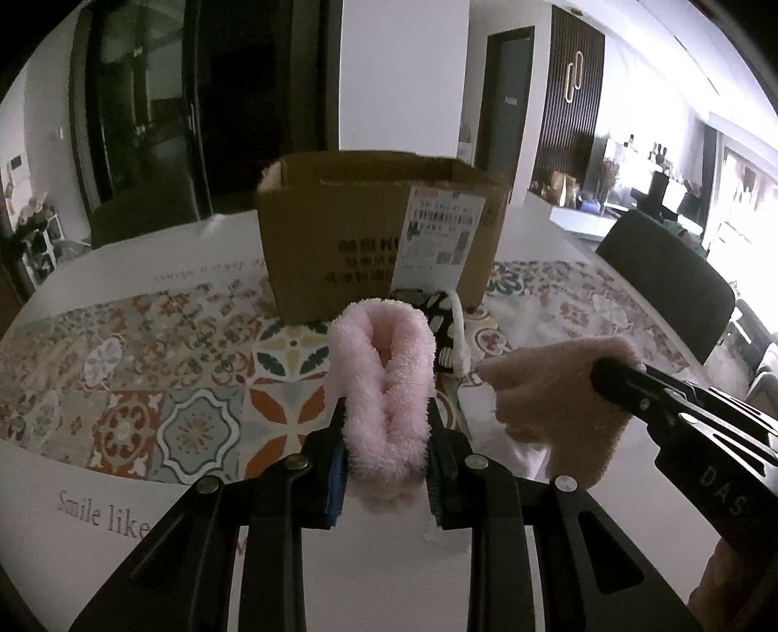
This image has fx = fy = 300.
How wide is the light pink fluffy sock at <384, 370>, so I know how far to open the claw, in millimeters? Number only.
34

